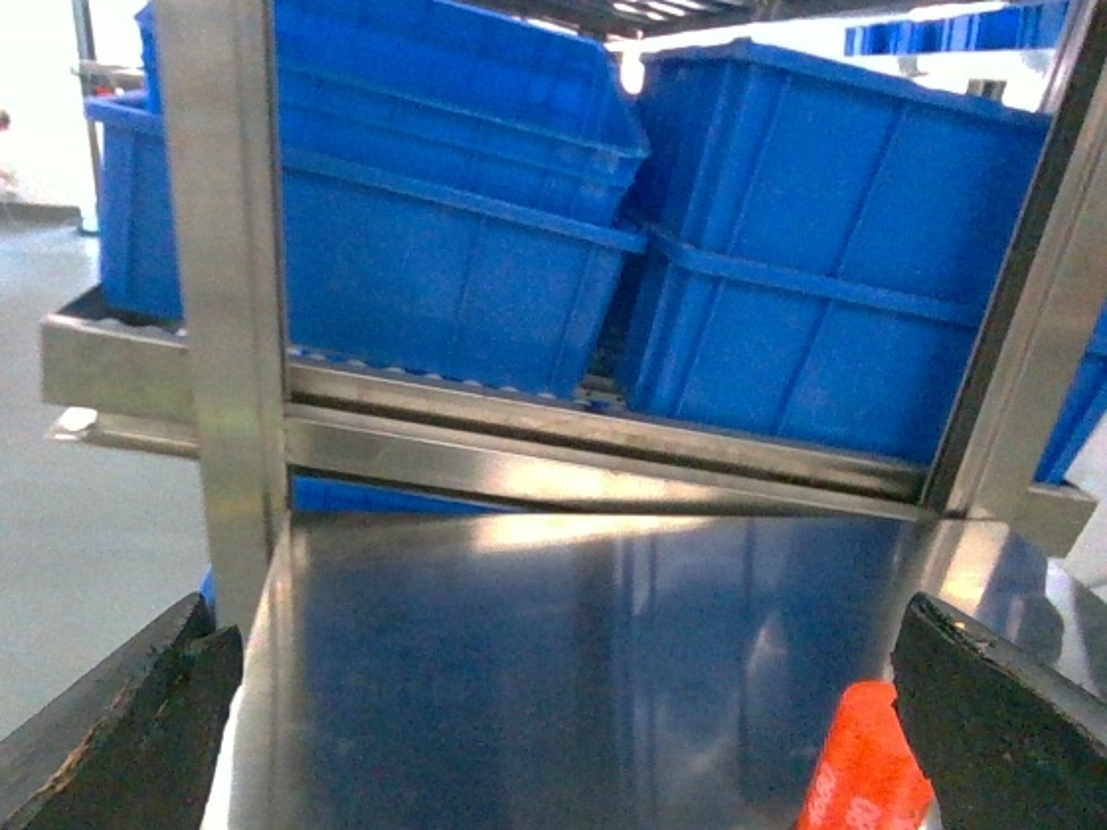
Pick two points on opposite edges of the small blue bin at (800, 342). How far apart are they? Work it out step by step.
True span ~ 15.2 cm
Endpoints: (779, 436), (815, 276)
Span in pixels = sqrt((815 - 779)**2 + (436 - 276)**2) = 164 px
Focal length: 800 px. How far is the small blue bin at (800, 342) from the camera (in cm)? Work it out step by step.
Distance = focal length * true span / span in pixels = 800 * 15.2 / 164 = 74.1 cm
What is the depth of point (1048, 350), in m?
0.622
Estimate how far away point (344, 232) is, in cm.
68.6
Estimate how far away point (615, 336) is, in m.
0.820
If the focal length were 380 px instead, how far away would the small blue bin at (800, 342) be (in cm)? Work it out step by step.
Distance = focal length * true span / span in pixels = 380 * 15.2 / 164 = 35.2 cm
